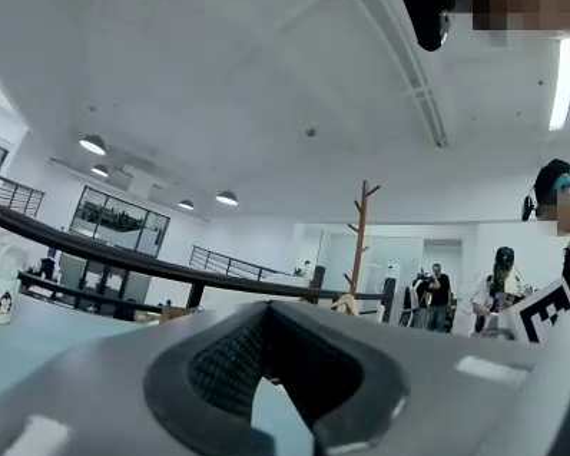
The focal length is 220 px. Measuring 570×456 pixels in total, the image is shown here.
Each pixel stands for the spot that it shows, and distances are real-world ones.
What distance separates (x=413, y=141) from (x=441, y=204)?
4.133ft

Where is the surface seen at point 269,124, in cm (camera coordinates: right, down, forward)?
(-27.1, -198.6, 382.5)

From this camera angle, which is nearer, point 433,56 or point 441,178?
point 433,56

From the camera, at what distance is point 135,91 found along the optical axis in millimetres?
2986

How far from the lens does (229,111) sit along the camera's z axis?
3.572 metres

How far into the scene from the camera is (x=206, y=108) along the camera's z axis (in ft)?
11.570

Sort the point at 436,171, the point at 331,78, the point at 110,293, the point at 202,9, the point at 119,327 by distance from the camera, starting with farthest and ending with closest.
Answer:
the point at 110,293
the point at 436,171
the point at 331,78
the point at 202,9
the point at 119,327

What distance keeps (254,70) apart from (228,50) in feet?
1.567

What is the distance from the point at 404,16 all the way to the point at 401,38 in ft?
0.719

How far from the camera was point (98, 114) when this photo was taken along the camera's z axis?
11.213 feet

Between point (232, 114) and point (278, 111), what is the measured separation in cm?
91.7

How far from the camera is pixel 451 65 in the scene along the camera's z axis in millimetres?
1757

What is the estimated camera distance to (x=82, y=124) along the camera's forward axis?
11.821 feet

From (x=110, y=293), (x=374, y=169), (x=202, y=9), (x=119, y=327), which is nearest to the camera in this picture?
(x=119, y=327)

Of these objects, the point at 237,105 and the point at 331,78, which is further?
the point at 237,105

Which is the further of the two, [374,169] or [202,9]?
[374,169]

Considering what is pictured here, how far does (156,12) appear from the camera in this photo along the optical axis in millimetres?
1630

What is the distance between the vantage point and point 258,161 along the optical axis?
5.153 meters

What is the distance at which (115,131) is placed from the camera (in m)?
4.050

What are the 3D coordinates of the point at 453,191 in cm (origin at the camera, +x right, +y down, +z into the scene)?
(256.6, -47.4, 284.8)

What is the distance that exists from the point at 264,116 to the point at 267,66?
3.807 ft

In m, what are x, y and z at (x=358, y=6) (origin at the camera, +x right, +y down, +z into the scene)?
(0.735, -1.975, 1.328)

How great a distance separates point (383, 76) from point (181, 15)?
2.747 meters
